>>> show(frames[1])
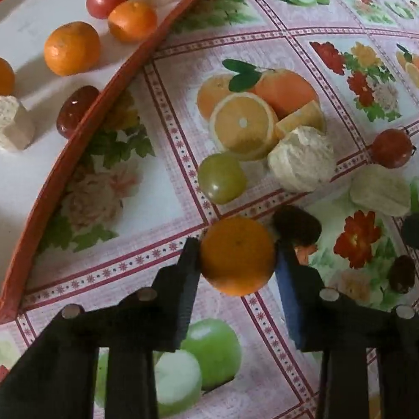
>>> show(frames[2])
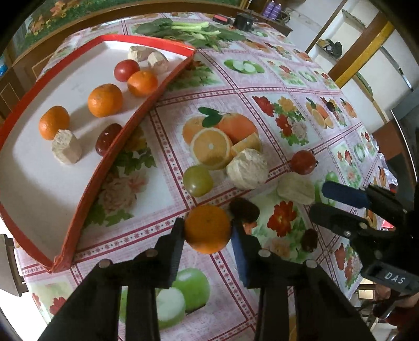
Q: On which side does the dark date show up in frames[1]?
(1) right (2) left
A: (2) left
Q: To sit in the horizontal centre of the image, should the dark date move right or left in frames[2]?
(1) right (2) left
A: (1) right
